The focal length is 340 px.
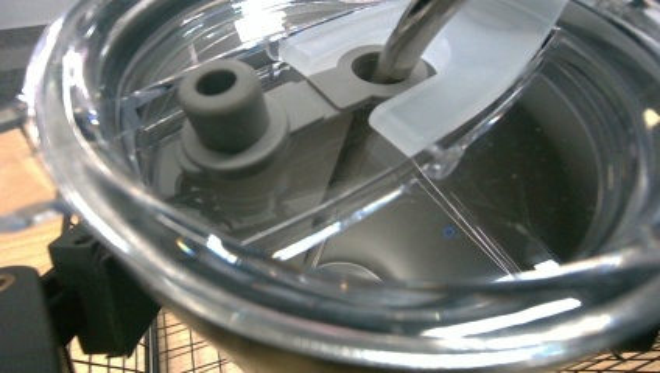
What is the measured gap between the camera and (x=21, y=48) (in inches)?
50.90

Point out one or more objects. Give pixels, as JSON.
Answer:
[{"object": "metal straw", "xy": [413, 30]}, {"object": "clear lid", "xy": [389, 233]}, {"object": "grey stopper", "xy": [221, 109]}]
